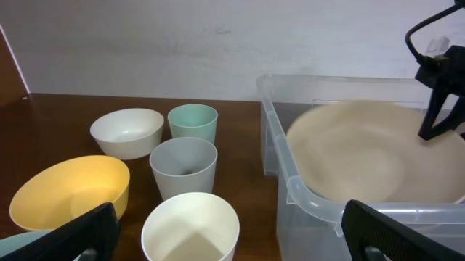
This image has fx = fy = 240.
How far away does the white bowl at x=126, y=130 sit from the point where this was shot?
Around 17.8 inches.
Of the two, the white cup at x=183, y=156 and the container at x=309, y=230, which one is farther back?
The white cup.
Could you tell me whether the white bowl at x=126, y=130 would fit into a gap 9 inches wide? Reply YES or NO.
YES.
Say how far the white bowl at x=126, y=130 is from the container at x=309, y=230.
Around 15.1 inches.
